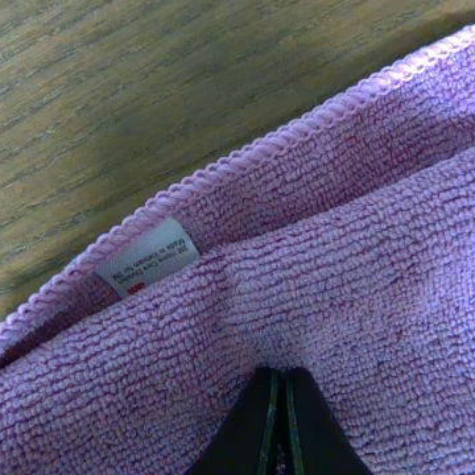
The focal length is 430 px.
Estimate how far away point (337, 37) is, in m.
0.096
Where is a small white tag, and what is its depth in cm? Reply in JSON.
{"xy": [161, 252], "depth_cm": 9.0}
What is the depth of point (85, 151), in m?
0.097
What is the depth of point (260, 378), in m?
0.086
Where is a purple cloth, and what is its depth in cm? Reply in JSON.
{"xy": [445, 235], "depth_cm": 8.1}
